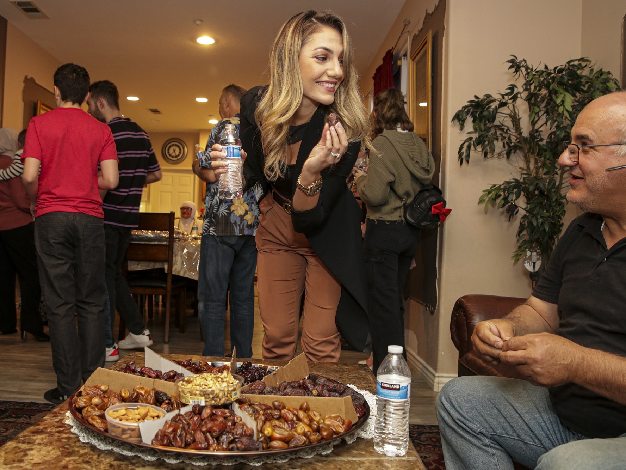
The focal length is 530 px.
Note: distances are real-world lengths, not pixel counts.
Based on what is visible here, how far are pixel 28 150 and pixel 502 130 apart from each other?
2.28 meters

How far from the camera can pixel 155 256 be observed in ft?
12.8

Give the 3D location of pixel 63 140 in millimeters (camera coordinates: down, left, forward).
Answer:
(-426, 1127, 2370)

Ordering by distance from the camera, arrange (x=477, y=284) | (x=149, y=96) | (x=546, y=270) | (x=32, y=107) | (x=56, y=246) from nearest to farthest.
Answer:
(x=546, y=270) → (x=56, y=246) → (x=477, y=284) → (x=32, y=107) → (x=149, y=96)

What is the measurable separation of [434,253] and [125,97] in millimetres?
6282

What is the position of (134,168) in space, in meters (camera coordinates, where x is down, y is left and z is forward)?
(-0.40, 1.08, 3.17)

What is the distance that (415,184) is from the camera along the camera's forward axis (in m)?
2.83

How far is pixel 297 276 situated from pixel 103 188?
4.47ft

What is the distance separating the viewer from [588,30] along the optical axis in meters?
2.79

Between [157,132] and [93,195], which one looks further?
[157,132]

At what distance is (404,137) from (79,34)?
12.9 ft

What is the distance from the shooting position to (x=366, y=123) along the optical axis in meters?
1.66

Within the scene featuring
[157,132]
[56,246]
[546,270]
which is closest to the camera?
[546,270]

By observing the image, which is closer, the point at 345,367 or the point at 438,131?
the point at 345,367

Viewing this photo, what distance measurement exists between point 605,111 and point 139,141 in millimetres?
2619

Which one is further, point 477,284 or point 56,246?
point 477,284

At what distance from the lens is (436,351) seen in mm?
3042

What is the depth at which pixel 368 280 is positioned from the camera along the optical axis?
285 cm

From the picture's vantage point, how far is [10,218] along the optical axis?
370 cm

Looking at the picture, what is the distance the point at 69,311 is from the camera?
7.91 ft

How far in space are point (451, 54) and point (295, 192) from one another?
182cm

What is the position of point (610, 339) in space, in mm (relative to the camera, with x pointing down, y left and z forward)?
(227, -649, 1158)

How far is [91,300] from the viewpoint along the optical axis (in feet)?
8.33
